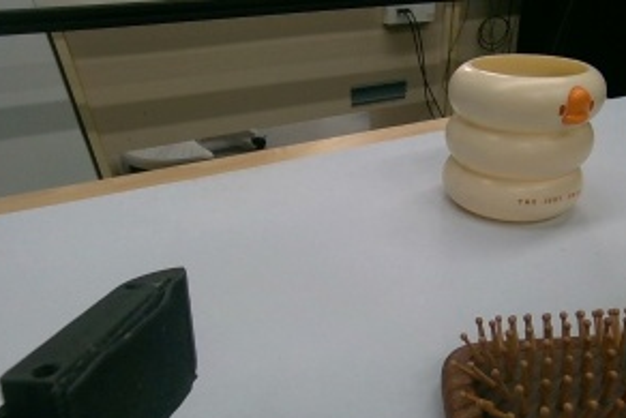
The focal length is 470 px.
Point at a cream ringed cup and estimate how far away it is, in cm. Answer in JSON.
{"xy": [524, 133], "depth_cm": 29.6}
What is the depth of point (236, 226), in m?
0.343
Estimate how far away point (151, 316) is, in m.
0.078
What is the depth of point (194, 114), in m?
1.388
